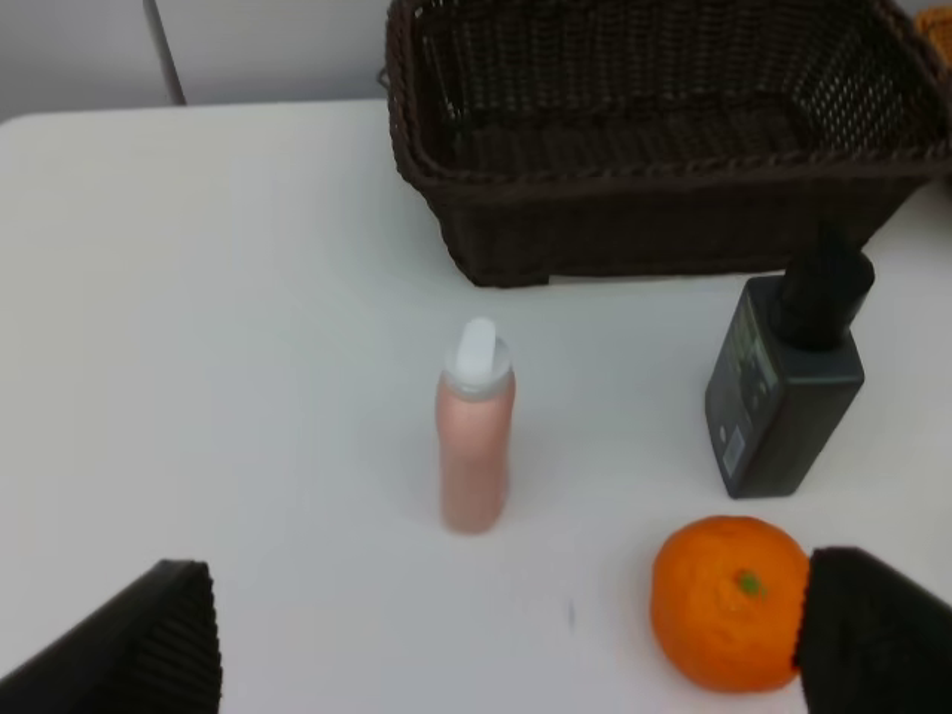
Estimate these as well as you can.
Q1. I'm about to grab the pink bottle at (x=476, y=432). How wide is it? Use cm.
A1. That'd be about 3.1 cm.

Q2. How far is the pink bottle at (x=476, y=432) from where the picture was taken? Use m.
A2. Depth: 0.357 m.

